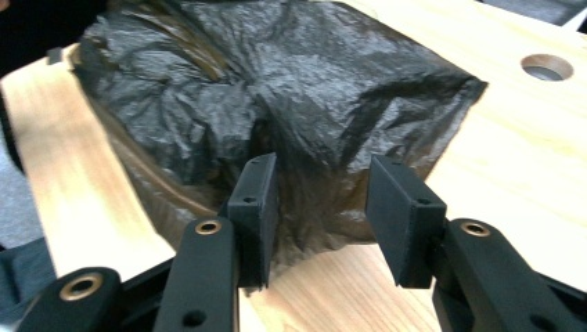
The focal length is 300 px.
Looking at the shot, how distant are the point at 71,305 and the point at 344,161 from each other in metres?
0.106

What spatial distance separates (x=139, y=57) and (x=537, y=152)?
0.332 metres

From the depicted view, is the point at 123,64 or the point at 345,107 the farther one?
the point at 123,64

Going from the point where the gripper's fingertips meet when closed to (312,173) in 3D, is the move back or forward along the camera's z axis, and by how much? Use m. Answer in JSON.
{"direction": "forward", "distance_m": 0.024}

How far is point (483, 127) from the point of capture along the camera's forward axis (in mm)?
297

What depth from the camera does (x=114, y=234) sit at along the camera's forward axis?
0.275 metres

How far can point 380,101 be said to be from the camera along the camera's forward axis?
0.473 feet

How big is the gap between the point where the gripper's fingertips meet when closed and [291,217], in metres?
0.046

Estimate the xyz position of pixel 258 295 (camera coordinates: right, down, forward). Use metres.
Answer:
(-0.026, 0.099, 0.229)

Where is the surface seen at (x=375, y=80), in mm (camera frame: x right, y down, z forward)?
(41, -42, 150)

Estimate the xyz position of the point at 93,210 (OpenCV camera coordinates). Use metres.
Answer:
(-0.195, 0.044, 0.293)

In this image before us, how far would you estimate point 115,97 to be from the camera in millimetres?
157

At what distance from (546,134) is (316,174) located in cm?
27.4

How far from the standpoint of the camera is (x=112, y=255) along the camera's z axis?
0.862 ft

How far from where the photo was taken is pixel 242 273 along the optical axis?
7.5cm

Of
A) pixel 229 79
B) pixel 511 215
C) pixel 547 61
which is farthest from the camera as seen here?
pixel 547 61

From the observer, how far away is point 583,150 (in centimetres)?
26.9

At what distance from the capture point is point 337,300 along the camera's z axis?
0.220 meters

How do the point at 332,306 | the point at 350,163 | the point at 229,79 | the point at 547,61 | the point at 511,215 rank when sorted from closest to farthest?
the point at 350,163, the point at 229,79, the point at 332,306, the point at 511,215, the point at 547,61

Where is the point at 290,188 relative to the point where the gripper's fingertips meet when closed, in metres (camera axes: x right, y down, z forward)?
(-0.010, 0.004, 0.031)

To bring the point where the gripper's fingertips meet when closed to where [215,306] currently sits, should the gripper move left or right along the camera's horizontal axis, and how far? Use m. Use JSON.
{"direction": "left", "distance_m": 0.021}

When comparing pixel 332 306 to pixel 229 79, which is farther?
pixel 332 306

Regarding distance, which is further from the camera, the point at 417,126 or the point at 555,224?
the point at 555,224

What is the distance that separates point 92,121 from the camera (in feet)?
1.226

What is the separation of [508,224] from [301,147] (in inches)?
8.11

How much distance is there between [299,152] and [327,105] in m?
0.028

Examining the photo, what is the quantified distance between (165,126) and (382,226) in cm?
10.5
